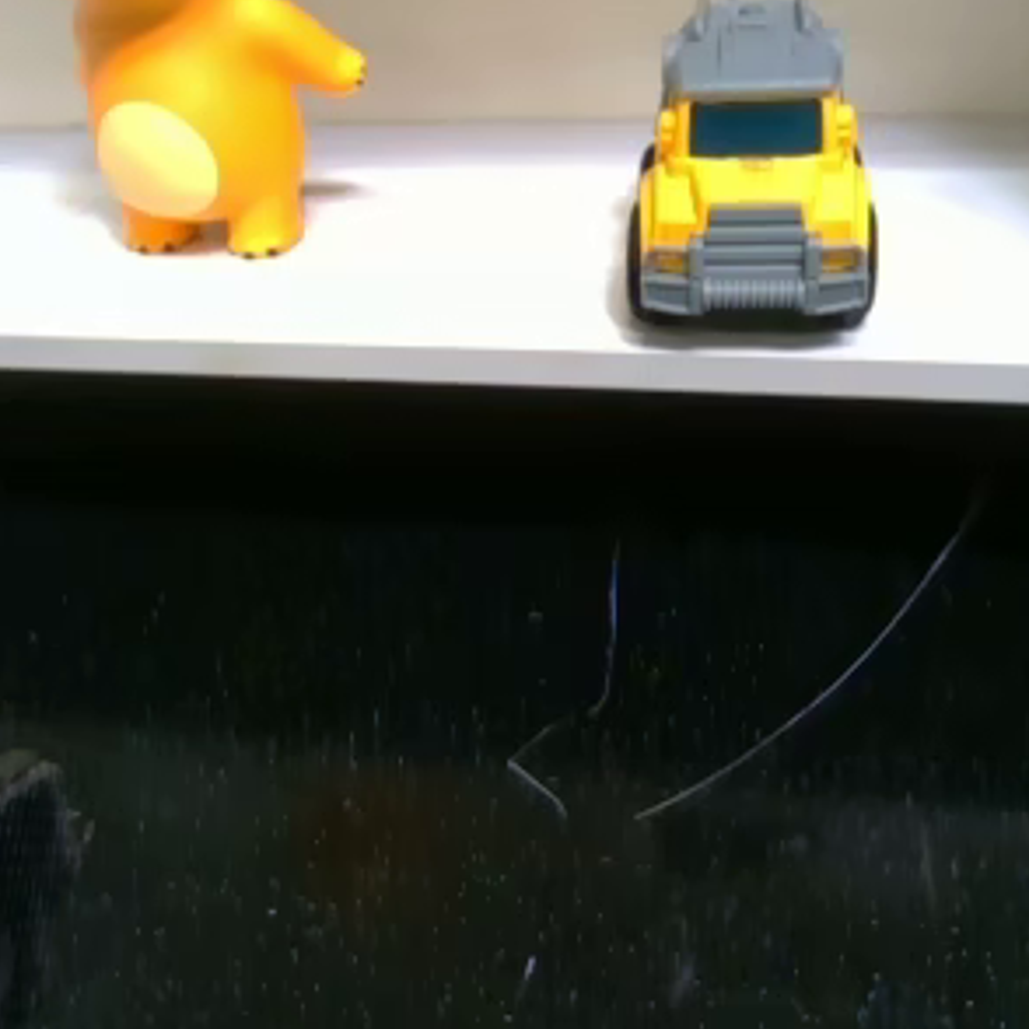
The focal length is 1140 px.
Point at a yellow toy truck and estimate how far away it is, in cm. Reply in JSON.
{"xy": [754, 243], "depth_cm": 26.8}
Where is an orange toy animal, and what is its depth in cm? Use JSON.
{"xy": [201, 50], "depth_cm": 32.6}
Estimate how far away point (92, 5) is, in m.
0.315
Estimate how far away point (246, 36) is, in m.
0.331
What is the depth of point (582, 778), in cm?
29.5
